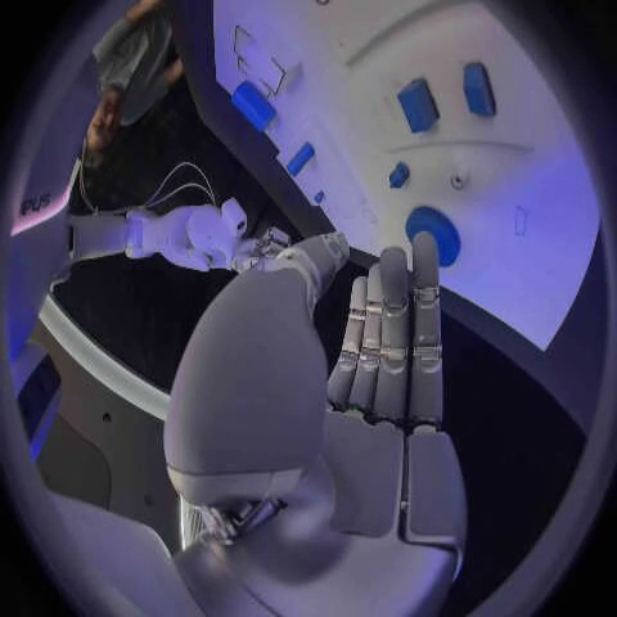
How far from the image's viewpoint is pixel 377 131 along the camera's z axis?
4.31 inches

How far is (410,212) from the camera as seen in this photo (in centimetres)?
15.5

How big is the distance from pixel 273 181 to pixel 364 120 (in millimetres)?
413

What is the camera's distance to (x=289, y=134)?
0.20 meters

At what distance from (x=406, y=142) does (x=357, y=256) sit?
0.981 feet

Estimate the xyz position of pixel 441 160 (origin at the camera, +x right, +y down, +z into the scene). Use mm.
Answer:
(96, -88, 88)

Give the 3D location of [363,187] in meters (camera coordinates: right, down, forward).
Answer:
(0.065, -0.122, 0.191)

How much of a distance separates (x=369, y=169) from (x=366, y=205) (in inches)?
2.40

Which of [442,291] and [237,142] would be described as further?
[237,142]

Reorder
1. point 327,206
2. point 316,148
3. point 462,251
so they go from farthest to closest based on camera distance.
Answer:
point 327,206
point 316,148
point 462,251

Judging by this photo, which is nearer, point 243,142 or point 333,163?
point 333,163

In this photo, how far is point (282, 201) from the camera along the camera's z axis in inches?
21.33

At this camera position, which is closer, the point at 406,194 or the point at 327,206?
the point at 406,194

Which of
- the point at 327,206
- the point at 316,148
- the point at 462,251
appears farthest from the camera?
the point at 327,206

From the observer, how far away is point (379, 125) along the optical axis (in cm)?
10.2

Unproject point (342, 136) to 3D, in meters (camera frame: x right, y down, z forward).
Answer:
(0.032, -0.142, 0.144)

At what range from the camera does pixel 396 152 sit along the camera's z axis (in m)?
0.12

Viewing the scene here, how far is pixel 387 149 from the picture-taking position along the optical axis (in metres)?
0.12

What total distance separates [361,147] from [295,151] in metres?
0.12

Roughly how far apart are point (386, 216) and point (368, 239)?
91mm

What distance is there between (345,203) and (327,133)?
108 millimetres

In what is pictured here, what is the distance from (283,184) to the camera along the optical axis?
409 millimetres

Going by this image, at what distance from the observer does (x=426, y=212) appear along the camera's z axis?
134 mm
